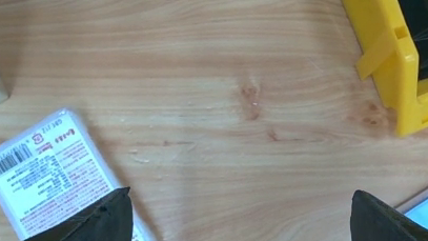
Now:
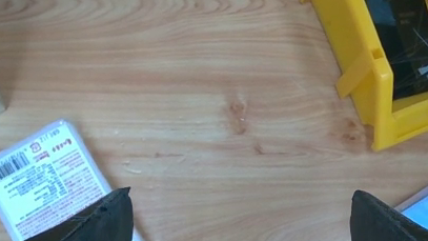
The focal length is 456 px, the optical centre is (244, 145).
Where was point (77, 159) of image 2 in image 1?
[81, 150]
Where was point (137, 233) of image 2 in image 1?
[144, 227]
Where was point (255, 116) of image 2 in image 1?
[268, 100]
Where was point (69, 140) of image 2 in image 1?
[73, 130]
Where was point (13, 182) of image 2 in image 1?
[16, 175]
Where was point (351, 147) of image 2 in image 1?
[373, 132]
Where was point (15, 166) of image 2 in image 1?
[17, 159]
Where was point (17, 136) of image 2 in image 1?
[21, 125]
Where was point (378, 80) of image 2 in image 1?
[401, 61]
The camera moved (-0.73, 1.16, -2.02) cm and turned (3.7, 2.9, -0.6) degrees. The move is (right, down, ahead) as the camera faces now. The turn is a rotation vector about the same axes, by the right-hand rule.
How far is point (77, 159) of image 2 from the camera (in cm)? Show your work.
Match in image 1: (81, 150)
Lens distortion: small
With the camera's turn undone = (81, 150) rotated by (-3.7, -2.9, 0.6) degrees = (54, 178)
Parallax in x = 54 - 77 = -23 px
Pixels from centre = 54 - 244 = -190 px
Depth = (focal length * move right - pixels from centre * move ahead) / parallax = (456 * (-0.73) - (-190) * (-2.02)) / (-23) = (-332.88 - 383.8) / (-23) = -716.68 / (-23) = 31.2 cm
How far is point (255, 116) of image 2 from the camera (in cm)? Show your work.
Match in image 1: (268, 100)
Lens distortion: small
With the camera's turn undone = (268, 100) rotated by (-3.7, -2.9, 0.6) degrees = (245, 130)
Parallax in y = 130 - 116 = 14 px
Pixels from centre = 130 - 145 = -15 px
Depth = (focal length * move down - pixels from centre * move ahead) / parallax = (456 * 1.16 - (-15) * (-2.02)) / 14 = (528.96 - 30.3) / 14 = 498.66 / 14 = 35.6 cm
